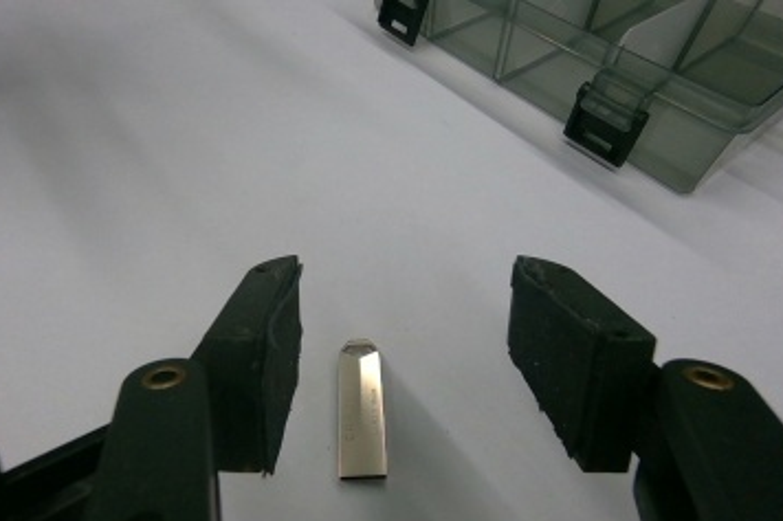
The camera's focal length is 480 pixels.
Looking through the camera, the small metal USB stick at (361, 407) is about 13 cm away.
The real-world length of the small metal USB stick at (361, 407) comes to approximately 4 cm.
